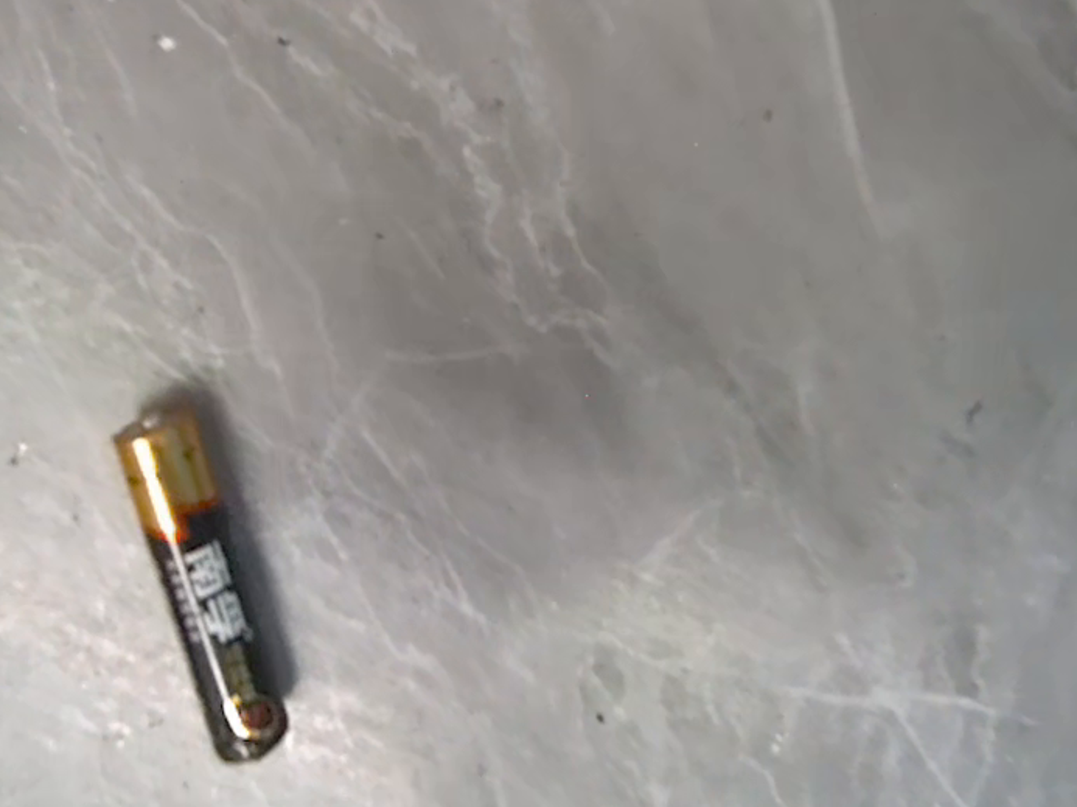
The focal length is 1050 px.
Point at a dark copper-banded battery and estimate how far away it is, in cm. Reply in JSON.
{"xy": [162, 448], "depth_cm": 12.7}
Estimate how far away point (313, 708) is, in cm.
14.5
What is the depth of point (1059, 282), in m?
0.14
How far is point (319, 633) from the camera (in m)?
0.14
